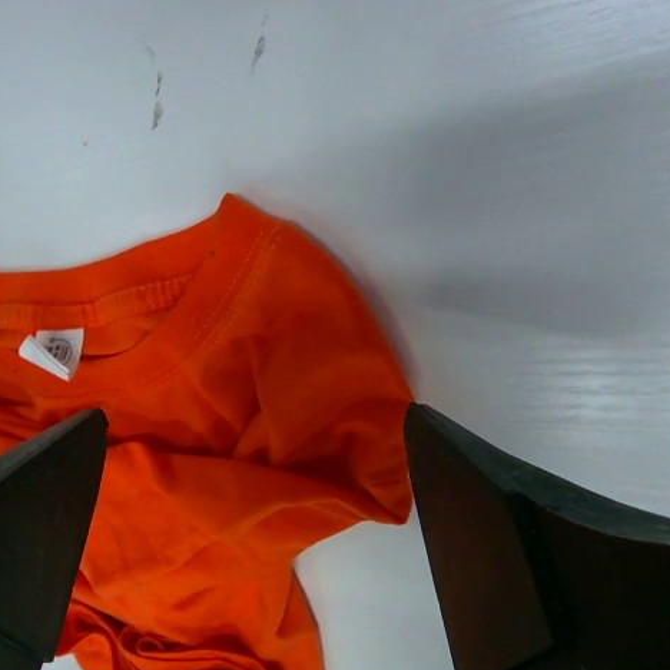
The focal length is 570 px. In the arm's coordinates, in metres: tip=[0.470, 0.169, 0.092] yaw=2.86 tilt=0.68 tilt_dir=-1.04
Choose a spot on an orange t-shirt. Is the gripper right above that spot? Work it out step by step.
Orange t-shirt: at (241, 370)
Spot straight below the gripper: (322, 359)
Error right in the image ~ -0.033 m
Error up in the image ~ -0.014 m
Image right, in the arm's axes = (cos(yaw), sin(yaw)) = (cos(2.86), sin(2.86)) = (-0.961, 0.278)
Image up, in the arm's axes = (-sin(yaw), cos(yaw)) = (-0.278, -0.961)
Move = error right * image right + error up * image up = -0.033 * (-0.961, 0.278) + (-0.014) * (-0.278, -0.961) = (0.036, 0.004) m
New position = tip + move = (0.470, 0.169) + (0.036, 0.004) = (0.506, 0.173) m
Distance to move = sqrt(0.036**2 + 0.004**2) = 0.036 m
Lined up (within 0.02 m)? 0.036 >= 0.02, so no
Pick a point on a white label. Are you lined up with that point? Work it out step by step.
White label: at (53, 351)
Spot straight below the gripper: (322, 359)
Error right in the image ~ -0.123 m
Error up in the image ~ -0.023 m
Image right, in the arm's axes = (cos(yaw), sin(yaw)) = (cos(2.86), sin(2.86)) = (-0.961, 0.278)
Image up, in the arm's axes = (-sin(yaw), cos(yaw)) = (-0.278, -0.961)
Move = error right * image right + error up * image up = -0.123 * (-0.961, 0.278) + (-0.023) * (-0.278, -0.961) = (0.125, -0.012) m
New position = tip + move = (0.470, 0.169) + (0.125, -0.012) = (0.595, 0.157) m
Distance to move = sqrt(0.125**2 + (-0.012)**2) = 0.126 m
Lined up (within 0.02 m)? 0.126 >= 0.02, so no
